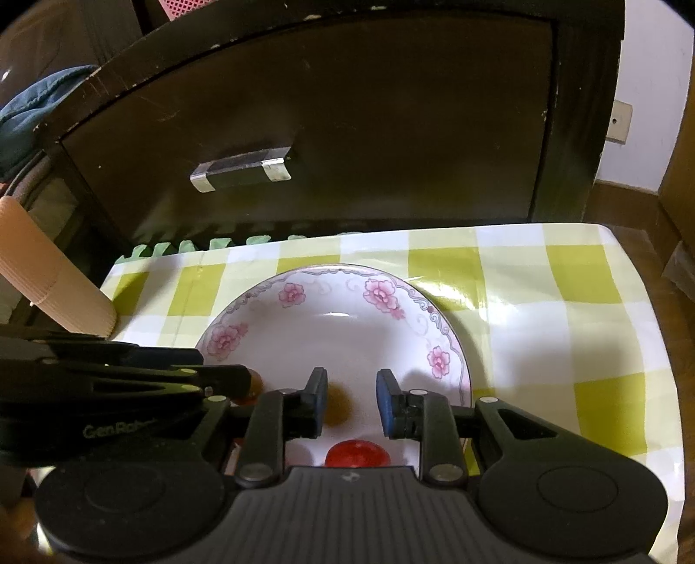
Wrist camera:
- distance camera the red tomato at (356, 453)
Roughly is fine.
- about 15 centimetres
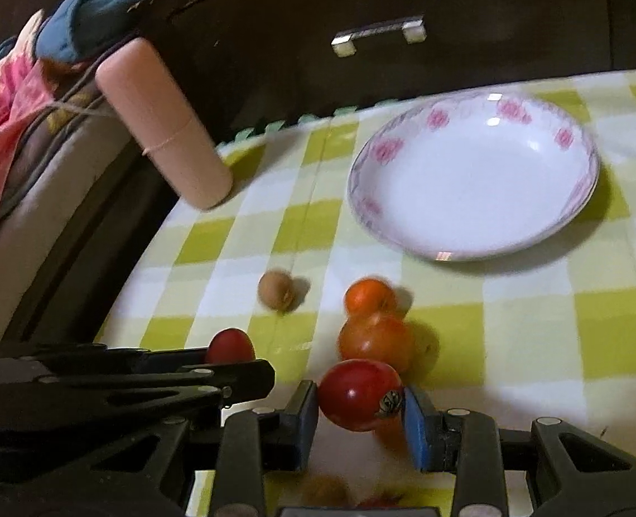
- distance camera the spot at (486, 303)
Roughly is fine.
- about 24 centimetres
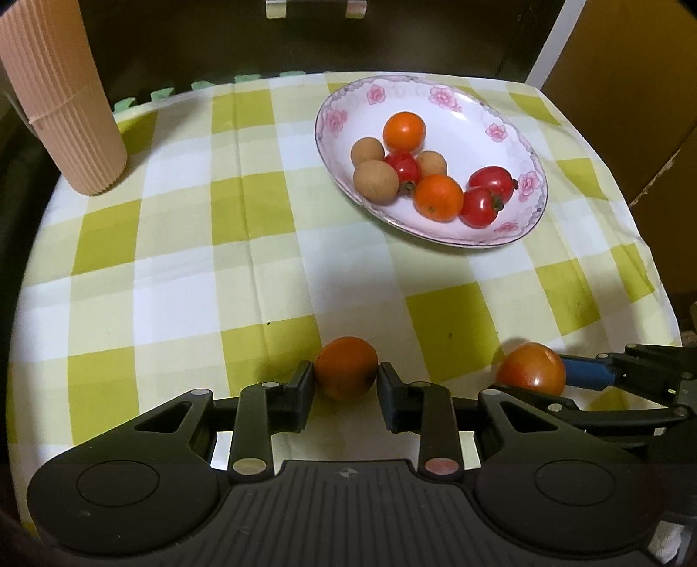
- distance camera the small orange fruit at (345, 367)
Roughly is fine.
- about 14 centimetres
